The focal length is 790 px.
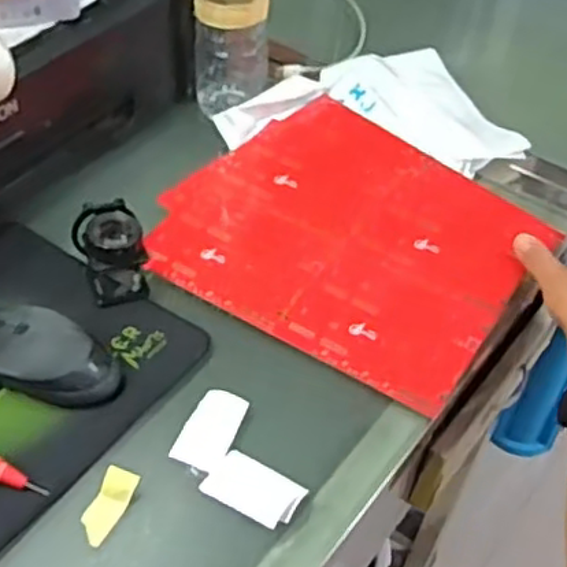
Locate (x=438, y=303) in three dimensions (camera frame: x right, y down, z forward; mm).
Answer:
(115, 16, 585)

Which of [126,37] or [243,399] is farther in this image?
[126,37]

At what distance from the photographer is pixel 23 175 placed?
619mm

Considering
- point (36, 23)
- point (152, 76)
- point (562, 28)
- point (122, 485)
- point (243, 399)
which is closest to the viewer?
point (122, 485)

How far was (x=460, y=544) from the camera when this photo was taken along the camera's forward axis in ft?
3.955

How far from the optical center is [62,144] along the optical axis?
2.093ft

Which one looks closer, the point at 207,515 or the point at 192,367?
the point at 207,515

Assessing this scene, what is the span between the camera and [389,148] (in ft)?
2.303

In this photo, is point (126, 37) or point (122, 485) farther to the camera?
point (126, 37)

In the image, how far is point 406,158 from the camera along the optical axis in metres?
0.694

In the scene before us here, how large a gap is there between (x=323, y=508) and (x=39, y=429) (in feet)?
0.611

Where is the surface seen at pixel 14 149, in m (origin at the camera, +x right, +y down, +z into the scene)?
(-0.197, -0.096, 0.593)

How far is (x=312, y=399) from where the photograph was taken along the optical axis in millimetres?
525

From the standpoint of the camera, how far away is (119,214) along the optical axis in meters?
0.556

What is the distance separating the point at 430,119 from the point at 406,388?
0.300 m

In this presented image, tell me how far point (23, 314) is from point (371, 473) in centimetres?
24.8

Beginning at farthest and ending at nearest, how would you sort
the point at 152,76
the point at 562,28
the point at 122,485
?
the point at 562,28 → the point at 152,76 → the point at 122,485

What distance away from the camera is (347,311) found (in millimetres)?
576

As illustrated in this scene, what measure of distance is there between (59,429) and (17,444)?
2.7 cm

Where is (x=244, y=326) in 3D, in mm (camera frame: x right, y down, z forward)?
(-28, 32, 564)

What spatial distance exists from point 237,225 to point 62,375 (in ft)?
0.653

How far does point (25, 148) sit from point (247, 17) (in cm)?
20.9

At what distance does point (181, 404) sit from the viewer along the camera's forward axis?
20.17 inches
